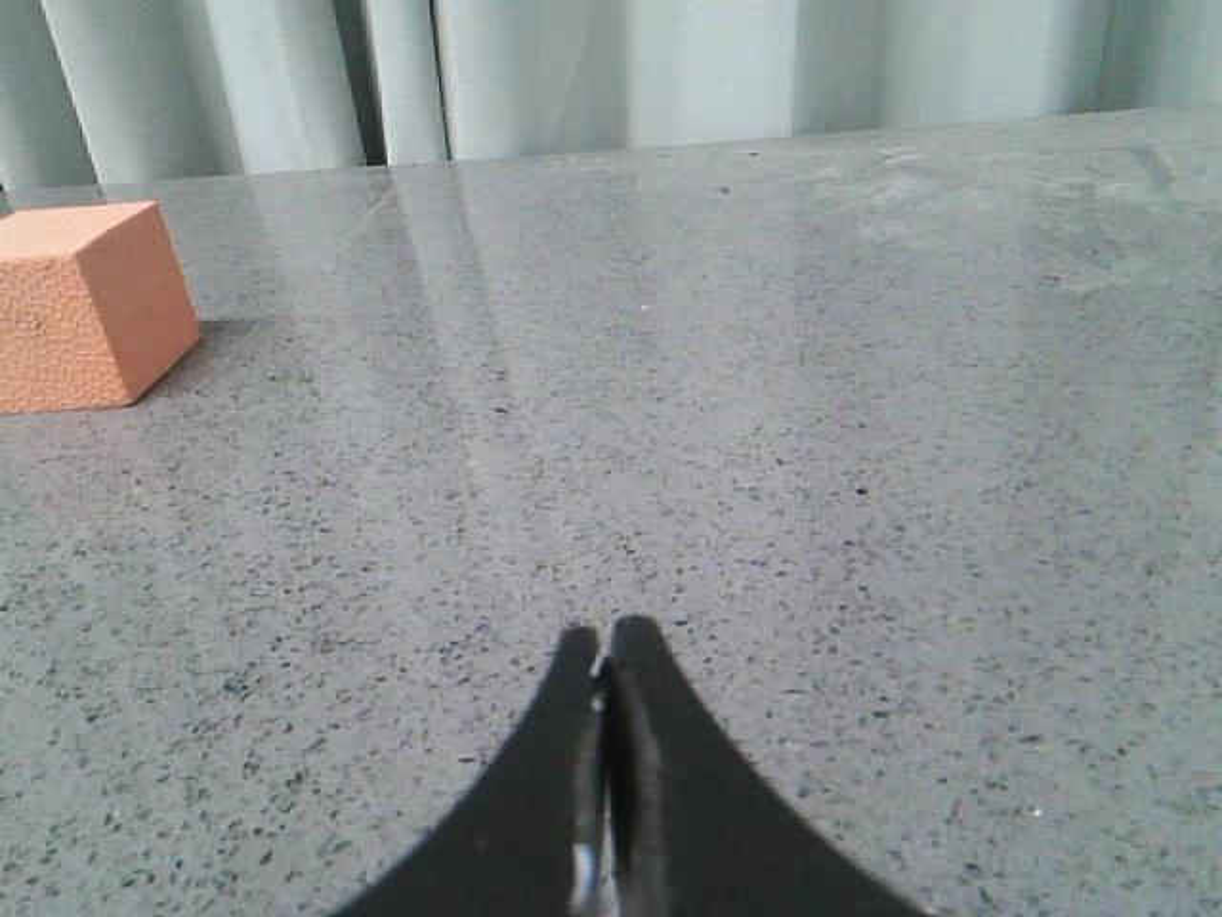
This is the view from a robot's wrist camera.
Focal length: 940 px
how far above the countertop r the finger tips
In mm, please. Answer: 67 mm.
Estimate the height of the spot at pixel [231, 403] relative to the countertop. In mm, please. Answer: 0 mm.
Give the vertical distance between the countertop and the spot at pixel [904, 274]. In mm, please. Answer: 0 mm.
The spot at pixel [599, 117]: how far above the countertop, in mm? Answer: 16 mm.
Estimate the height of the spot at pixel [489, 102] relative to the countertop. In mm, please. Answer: 35 mm.
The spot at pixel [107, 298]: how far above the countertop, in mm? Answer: 40 mm.
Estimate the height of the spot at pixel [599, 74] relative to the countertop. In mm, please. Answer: 44 mm.
